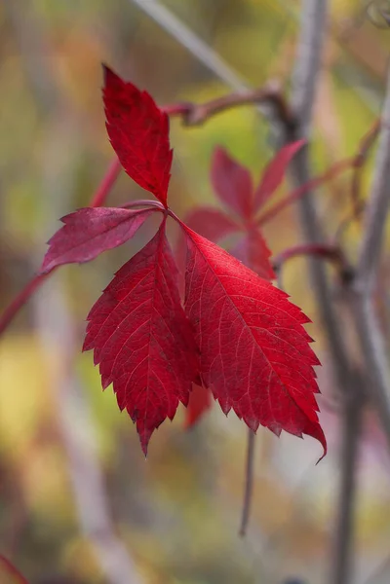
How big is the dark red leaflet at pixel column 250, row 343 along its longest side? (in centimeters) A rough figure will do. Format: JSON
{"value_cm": 7}
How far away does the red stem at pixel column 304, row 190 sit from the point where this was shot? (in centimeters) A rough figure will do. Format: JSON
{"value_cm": 37}
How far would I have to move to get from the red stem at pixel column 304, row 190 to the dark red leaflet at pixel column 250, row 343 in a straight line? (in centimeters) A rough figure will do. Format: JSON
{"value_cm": 12}
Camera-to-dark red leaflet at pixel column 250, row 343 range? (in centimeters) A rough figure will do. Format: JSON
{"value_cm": 26}
